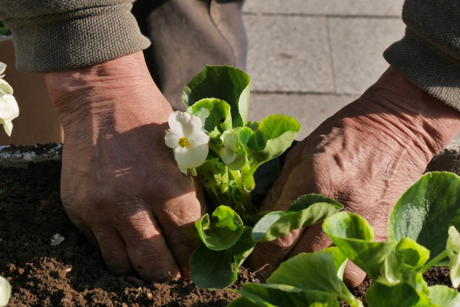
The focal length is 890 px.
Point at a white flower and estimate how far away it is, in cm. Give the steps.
Position in the image: (186, 141)
Endpoints: (179, 111), (194, 167)
Size in pixels = √((194 − 179)² + (167 − 111)²) = 58 px
Real size ≈ 4.0 cm
Distance = focal length × real size / size in pixels = 890 × 4.0 / 58 = 61.4 cm
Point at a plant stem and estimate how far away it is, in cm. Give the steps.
Position in the image: (241, 187)
Endpoints: (234, 170), (248, 203)
Size in pixels = √((248 − 234)² + (203 − 170)²) = 36 px
Real size ≈ 2.6 cm
Distance = focal length × real size / size in pixels = 890 × 2.6 / 36 = 64.3 cm
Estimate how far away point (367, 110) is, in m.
0.700
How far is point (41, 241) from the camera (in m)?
0.660
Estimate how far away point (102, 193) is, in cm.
63.9
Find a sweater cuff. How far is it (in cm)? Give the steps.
Position in the image: (76, 39)
Endpoints: (16, 47), (138, 29)
Size in pixels = √((138 − 16)² + (47 − 29)²) = 123 px
Real size ≈ 9.6 cm
Distance = focal length × real size / size in pixels = 890 × 9.6 / 123 = 69.5 cm
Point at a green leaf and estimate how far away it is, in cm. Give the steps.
Position in the image: (295, 217)
Endpoints: (252, 235), (336, 201)
Size in pixels = √((336 − 252)² + (235 − 201)²) = 91 px
Real size ≈ 5.8 cm
Distance = focal length × real size / size in pixels = 890 × 5.8 / 91 = 56.7 cm
